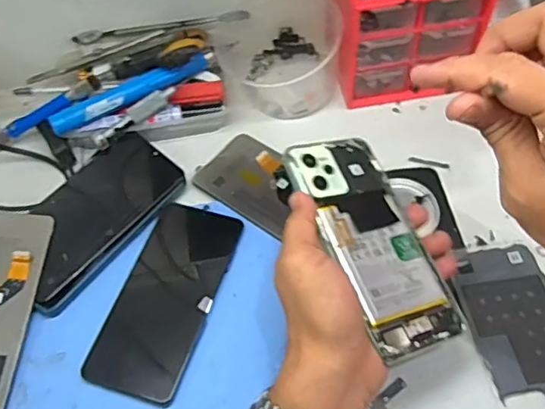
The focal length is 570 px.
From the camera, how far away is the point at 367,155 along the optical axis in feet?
1.416

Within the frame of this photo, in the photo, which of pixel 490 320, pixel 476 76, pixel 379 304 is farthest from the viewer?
pixel 490 320

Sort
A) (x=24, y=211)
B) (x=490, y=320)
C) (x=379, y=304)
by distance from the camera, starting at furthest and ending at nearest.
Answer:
(x=24, y=211), (x=490, y=320), (x=379, y=304)

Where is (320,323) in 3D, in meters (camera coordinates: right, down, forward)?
(0.027, 0.066, 0.316)

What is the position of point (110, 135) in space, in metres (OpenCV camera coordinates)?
(-0.140, -0.060, 0.495)

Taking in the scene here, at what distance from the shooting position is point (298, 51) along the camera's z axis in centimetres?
57.8

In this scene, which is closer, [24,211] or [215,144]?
[24,211]

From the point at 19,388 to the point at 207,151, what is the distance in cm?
24.7

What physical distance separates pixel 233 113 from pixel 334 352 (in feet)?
0.980

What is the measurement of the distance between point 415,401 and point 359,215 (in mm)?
137

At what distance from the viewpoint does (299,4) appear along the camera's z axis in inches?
22.10

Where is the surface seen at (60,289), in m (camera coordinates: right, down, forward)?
(-0.167, 0.067, 0.450)

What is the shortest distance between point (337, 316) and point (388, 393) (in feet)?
0.394

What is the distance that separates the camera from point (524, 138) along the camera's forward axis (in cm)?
27.1

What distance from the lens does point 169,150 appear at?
51.8 centimetres

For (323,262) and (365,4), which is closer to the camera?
(323,262)

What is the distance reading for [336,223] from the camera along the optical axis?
385 millimetres

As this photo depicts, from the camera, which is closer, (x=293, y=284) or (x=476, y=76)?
(x=476, y=76)

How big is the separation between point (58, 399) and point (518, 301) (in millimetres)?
349

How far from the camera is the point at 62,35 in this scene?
0.544m

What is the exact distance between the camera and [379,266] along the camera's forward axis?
37.9 centimetres

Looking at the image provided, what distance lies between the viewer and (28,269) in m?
0.442

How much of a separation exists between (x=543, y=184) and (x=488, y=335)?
0.636ft
